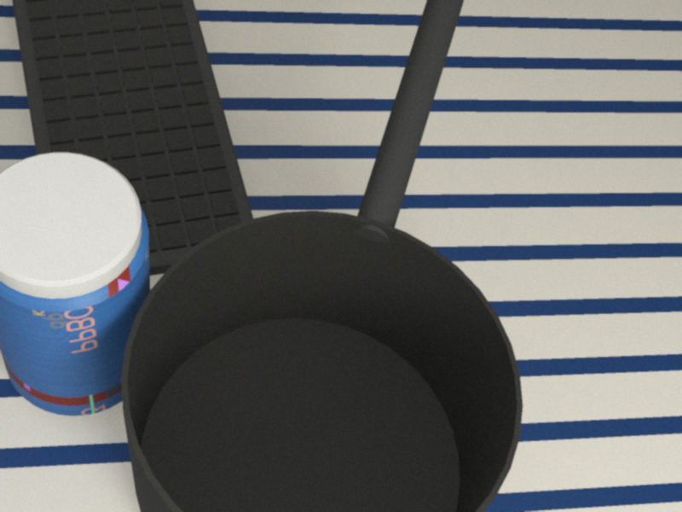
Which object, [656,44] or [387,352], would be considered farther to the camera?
[656,44]

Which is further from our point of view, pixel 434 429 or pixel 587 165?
pixel 587 165

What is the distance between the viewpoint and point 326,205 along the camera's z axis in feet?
2.35

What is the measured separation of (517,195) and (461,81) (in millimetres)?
109

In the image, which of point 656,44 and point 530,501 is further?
point 656,44

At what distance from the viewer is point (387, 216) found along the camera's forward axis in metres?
0.58

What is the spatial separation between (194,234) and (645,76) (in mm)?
391

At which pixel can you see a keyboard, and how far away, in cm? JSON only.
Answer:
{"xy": [136, 109], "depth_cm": 71.6}

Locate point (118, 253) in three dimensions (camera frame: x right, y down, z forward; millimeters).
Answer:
(-107, -1, 500)

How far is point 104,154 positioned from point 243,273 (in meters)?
0.16

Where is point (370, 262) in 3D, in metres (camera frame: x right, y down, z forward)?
(0.017, 0.004, 0.600)

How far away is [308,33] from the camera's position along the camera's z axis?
800 millimetres

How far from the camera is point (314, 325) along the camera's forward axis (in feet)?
2.16

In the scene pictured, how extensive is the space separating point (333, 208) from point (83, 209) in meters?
0.24

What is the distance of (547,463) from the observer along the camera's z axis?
0.64 meters

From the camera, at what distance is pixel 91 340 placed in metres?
0.53

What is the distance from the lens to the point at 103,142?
697mm

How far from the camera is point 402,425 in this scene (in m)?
0.63
